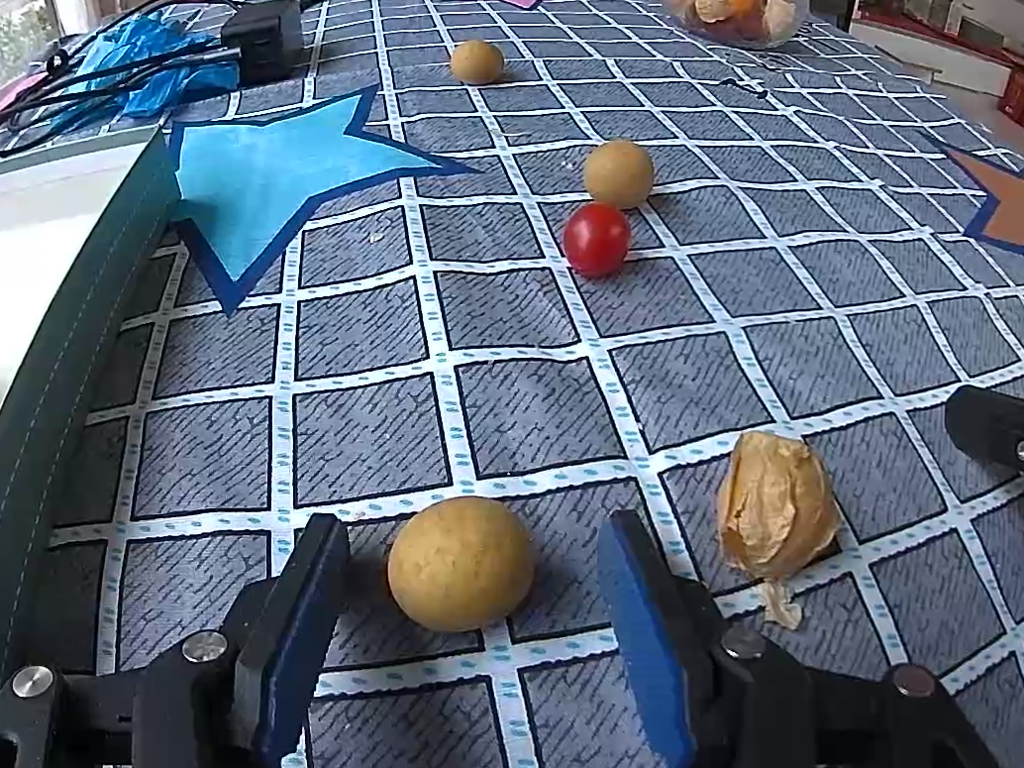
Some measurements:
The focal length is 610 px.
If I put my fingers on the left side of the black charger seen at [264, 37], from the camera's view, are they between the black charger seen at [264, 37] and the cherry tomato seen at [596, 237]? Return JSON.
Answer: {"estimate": "no"}
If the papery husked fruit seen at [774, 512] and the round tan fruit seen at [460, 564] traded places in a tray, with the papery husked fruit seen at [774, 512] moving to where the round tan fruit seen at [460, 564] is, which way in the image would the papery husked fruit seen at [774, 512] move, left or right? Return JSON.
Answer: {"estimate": "left"}
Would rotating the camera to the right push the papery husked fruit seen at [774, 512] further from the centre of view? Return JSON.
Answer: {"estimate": "no"}
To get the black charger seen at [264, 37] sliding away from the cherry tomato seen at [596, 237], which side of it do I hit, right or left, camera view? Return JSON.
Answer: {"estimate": "right"}
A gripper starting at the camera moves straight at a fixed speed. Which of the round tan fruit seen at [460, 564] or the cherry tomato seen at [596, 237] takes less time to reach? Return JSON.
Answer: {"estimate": "the round tan fruit"}
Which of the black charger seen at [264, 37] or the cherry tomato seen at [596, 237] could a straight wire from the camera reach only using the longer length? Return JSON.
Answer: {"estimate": "the black charger"}
